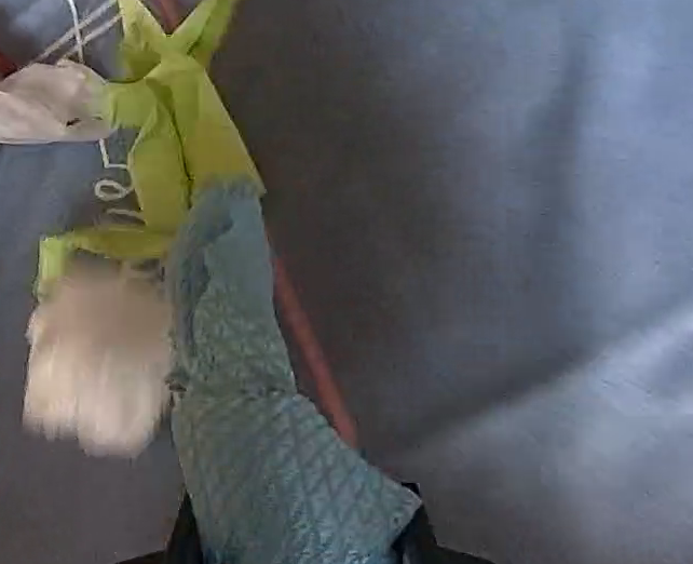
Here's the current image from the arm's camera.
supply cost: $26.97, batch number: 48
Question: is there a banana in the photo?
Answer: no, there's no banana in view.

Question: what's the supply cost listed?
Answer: the supply cost is $26.97.

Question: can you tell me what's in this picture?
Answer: a gripper is holding a crumpled blue textured cloth or paper towel over a grey fabric surface, with a folded yellow-green piece, some whitish wads, a white string and a reddish stick nearby.

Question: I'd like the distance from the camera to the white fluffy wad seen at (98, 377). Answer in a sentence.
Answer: It's about 6.9 in away.

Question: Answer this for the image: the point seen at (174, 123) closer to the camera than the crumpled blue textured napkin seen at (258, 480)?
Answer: no

